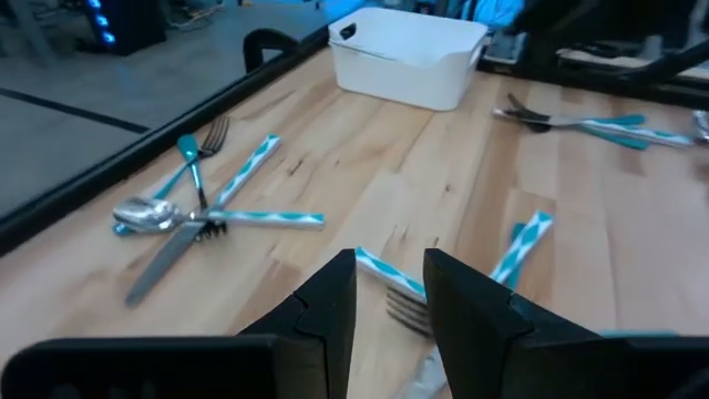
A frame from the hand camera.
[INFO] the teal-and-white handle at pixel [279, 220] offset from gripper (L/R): 7.8 cm left
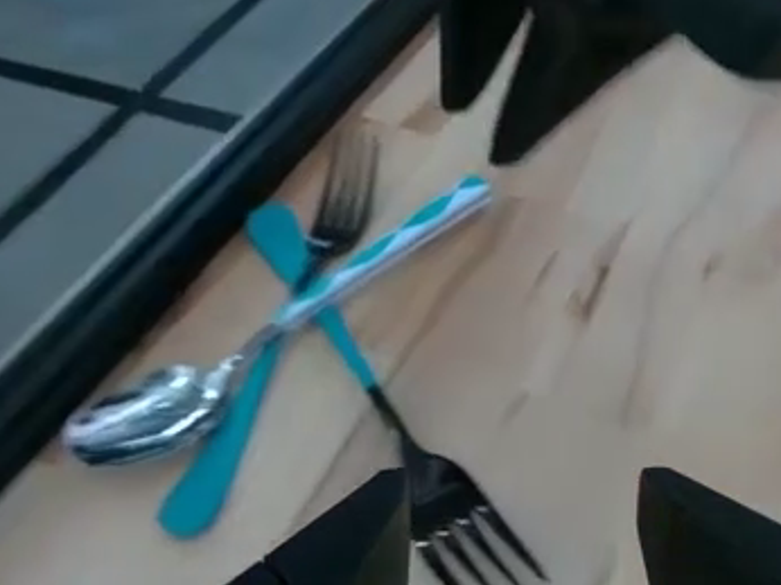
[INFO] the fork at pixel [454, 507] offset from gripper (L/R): 1.2 cm left
